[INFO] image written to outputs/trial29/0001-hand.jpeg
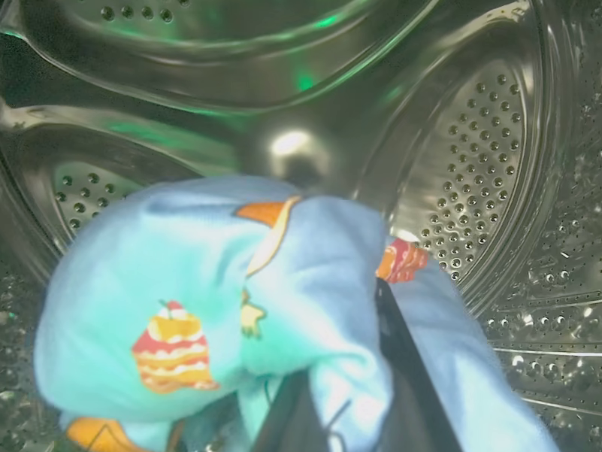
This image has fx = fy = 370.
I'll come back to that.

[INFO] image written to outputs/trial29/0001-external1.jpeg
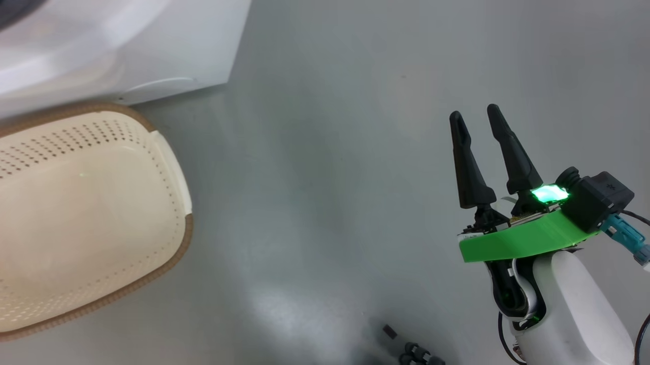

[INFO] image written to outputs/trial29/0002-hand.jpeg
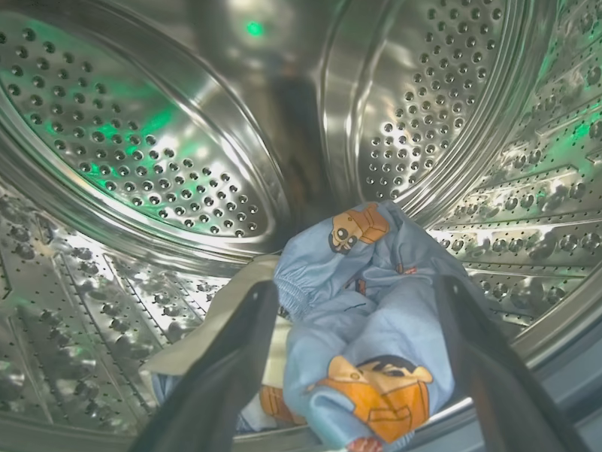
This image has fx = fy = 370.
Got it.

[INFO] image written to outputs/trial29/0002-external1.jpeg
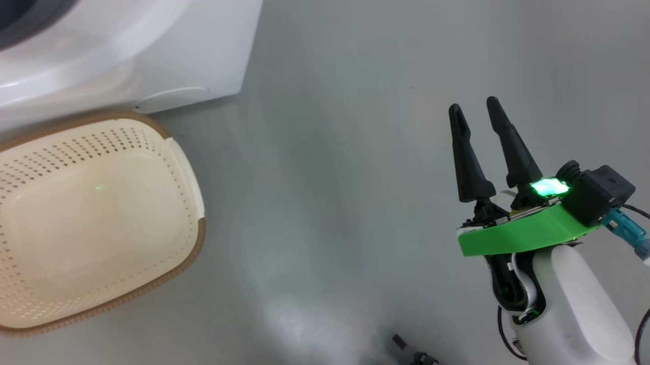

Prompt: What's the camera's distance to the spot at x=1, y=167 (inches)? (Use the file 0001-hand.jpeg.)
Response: about 13.6 in

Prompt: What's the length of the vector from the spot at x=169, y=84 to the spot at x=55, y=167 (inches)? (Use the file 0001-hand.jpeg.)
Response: about 4.8 in

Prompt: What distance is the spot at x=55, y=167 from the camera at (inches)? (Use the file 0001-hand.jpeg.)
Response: about 13.7 in

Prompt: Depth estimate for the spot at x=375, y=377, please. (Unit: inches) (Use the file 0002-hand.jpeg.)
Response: about 4.5 in

